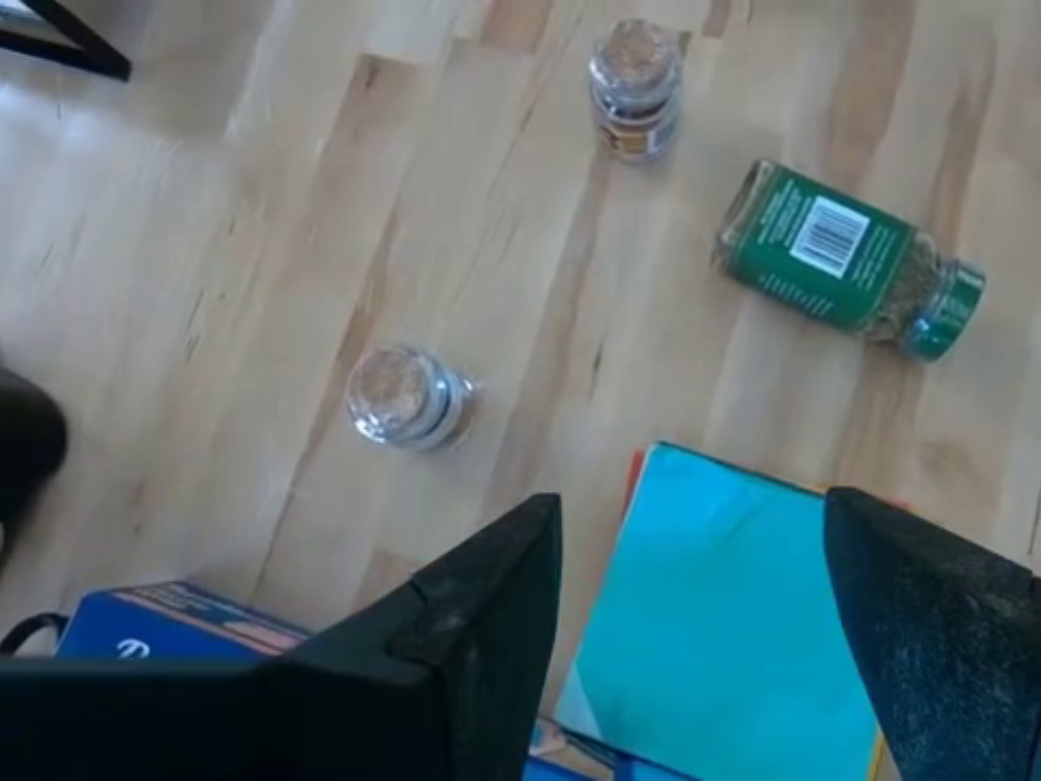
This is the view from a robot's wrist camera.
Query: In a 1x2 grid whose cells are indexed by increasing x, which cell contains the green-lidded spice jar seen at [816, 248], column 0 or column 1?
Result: Column 1.
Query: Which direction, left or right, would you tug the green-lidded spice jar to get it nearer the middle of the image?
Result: Left.
